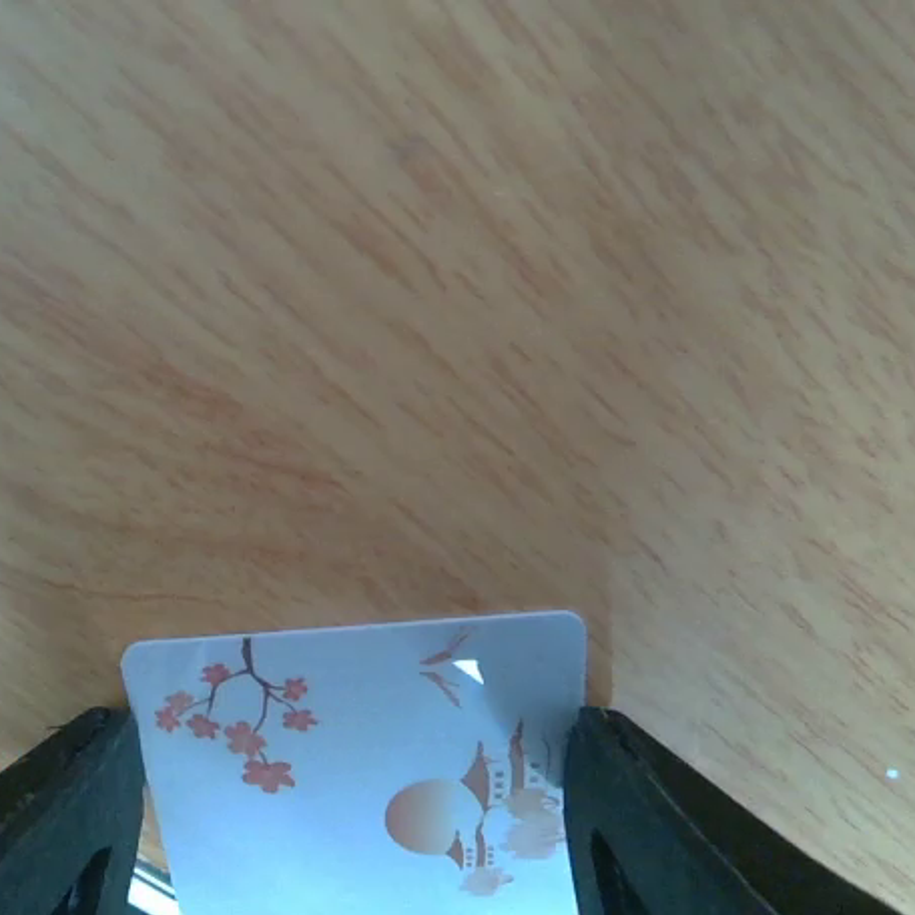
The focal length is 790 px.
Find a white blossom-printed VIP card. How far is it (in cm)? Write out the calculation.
Position in the image: (358, 781)
Edges: (151, 787), (558, 787)
Size in pixels = 558 − 151 = 407 px
Real size ≈ 5.0 cm
Distance from the camera = focal length × real size / size in pixels = 790 × 5.0 / 407 = 9.7 cm
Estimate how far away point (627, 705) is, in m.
0.092
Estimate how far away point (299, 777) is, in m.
0.096
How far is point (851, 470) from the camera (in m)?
0.080
